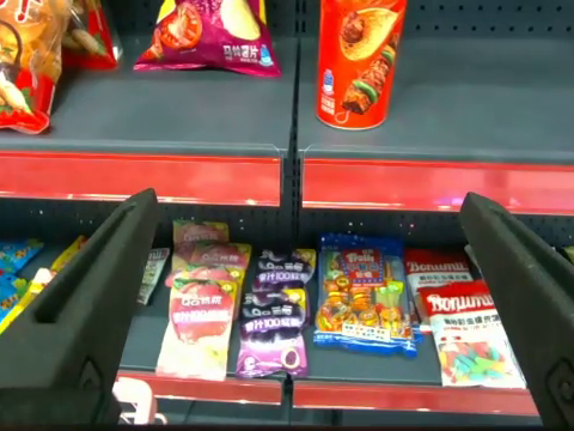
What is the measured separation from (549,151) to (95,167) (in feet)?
1.21

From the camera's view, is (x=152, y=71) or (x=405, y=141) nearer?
(x=405, y=141)

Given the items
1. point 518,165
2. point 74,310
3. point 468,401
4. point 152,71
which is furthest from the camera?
point 468,401

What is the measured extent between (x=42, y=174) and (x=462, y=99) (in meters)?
0.40

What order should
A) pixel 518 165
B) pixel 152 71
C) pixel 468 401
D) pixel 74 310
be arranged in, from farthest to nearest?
1. pixel 468 401
2. pixel 152 71
3. pixel 518 165
4. pixel 74 310

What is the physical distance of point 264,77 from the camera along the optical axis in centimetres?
42.9

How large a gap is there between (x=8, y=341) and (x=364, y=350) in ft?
1.95

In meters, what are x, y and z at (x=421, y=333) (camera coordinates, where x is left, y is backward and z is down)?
(-0.222, -0.631, 0.194)

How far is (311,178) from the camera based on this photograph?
31.0 cm

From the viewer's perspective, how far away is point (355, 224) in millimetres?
757

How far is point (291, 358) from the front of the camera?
592mm

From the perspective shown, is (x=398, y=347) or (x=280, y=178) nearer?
(x=280, y=178)

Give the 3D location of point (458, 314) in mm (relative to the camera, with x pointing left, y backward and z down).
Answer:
(-280, -625, 161)

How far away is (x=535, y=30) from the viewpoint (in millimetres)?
515

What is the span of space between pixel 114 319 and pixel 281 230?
0.68 meters

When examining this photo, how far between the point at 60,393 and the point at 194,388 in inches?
23.28

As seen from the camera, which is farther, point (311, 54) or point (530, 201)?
point (311, 54)

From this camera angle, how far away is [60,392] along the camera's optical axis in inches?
2.46

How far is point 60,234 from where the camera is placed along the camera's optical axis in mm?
800

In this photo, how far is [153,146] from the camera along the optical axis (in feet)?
1.04

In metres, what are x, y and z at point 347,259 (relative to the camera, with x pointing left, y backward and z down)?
(-0.112, -0.710, 0.081)

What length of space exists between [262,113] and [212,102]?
0.182 ft

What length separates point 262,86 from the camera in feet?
1.34
